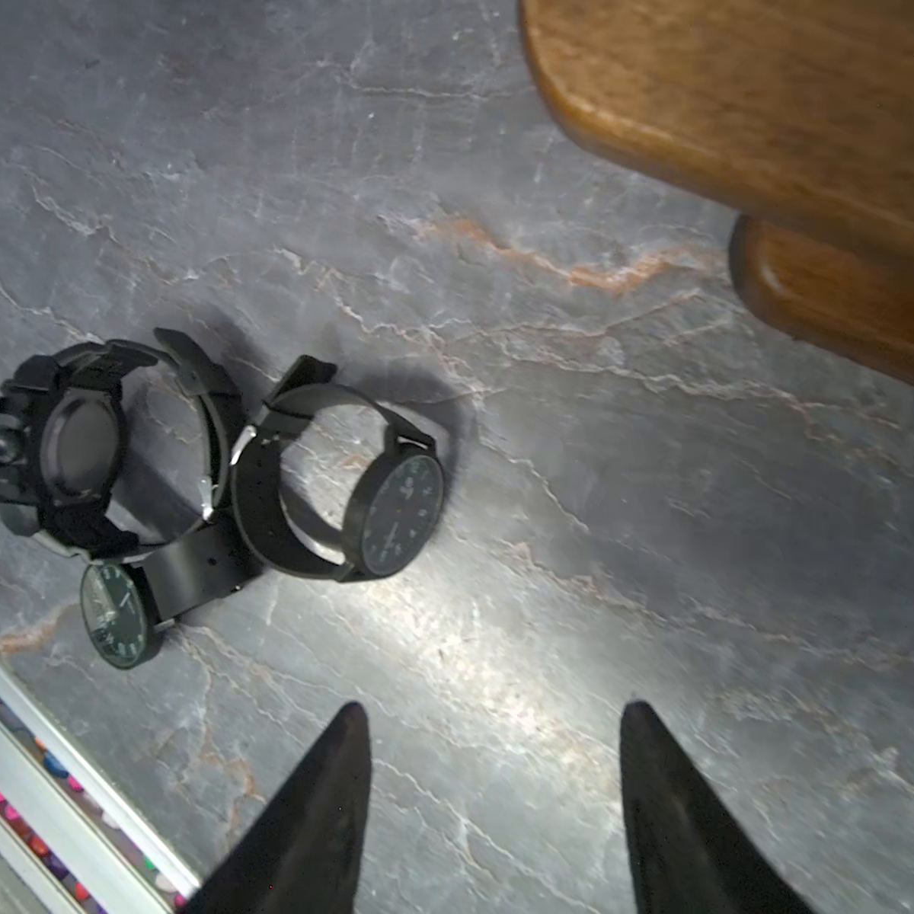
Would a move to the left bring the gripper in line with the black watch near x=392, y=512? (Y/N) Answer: Y
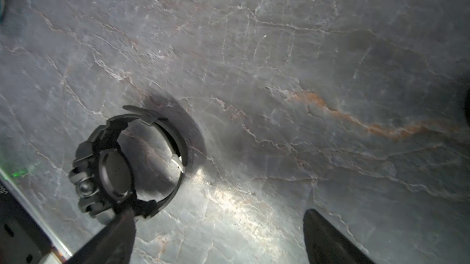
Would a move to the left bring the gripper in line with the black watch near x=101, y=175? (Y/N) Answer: Y
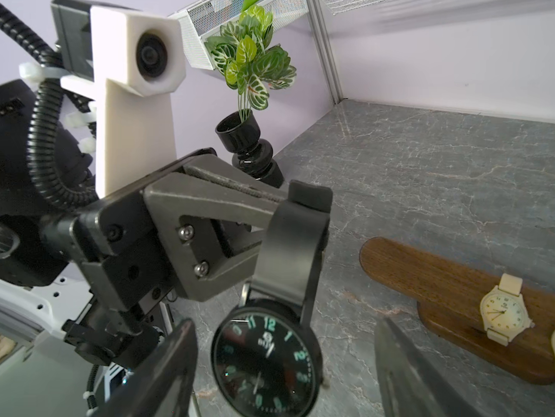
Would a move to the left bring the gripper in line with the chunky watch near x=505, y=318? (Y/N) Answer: N
